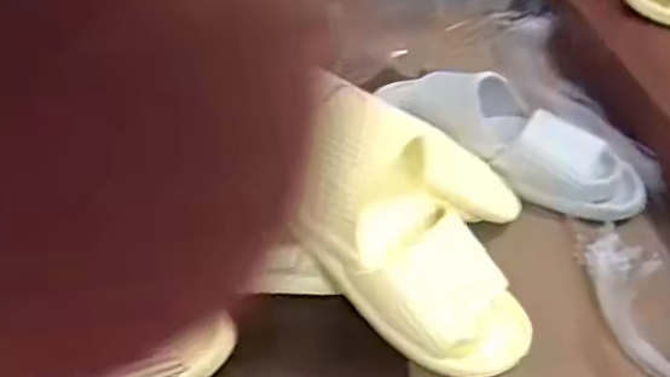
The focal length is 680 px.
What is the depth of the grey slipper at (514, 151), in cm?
66.8
